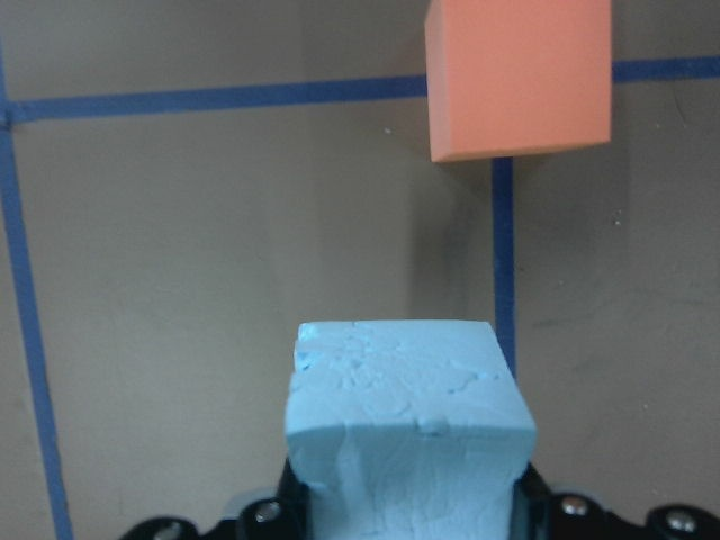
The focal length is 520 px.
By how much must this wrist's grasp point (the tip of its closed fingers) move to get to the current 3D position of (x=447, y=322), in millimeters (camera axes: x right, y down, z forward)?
(15, -41, 4)

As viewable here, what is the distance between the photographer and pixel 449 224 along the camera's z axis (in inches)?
10.15

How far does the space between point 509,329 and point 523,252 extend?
1.55 inches

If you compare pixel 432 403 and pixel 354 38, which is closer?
pixel 432 403

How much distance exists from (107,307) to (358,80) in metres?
0.170

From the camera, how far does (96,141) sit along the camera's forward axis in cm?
25.4

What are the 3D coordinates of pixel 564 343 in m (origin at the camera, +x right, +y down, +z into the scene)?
(0.103, 0.037, 0.266)

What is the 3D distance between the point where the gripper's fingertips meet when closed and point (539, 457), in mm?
147

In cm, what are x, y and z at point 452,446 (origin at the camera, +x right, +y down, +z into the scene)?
(2.1, 4.0, 12.0)

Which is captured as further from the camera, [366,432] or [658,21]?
[658,21]

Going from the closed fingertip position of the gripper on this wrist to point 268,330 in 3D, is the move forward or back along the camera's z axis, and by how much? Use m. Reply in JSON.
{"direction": "forward", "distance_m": 0.108}

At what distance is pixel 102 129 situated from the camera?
254 mm

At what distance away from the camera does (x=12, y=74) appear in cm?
25.0

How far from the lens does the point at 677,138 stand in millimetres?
250

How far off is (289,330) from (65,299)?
0.379ft

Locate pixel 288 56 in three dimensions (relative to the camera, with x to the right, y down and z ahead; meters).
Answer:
(-0.035, -0.101, 0.247)

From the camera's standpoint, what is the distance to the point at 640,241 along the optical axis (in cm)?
25.8

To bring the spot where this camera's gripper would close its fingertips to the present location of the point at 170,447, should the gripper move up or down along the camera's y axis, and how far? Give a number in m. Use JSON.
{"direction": "down", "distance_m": 0.037}

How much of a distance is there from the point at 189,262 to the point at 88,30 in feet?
0.390

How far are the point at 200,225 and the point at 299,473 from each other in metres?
0.168

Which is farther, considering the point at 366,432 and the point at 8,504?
the point at 8,504

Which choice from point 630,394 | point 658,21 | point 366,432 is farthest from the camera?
point 630,394

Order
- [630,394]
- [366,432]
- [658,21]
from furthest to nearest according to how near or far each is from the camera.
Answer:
[630,394] > [658,21] > [366,432]

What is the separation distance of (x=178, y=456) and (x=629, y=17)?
12.34 inches

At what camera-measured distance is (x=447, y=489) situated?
124 millimetres

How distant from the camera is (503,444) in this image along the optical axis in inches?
4.70

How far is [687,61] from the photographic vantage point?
0.801 ft
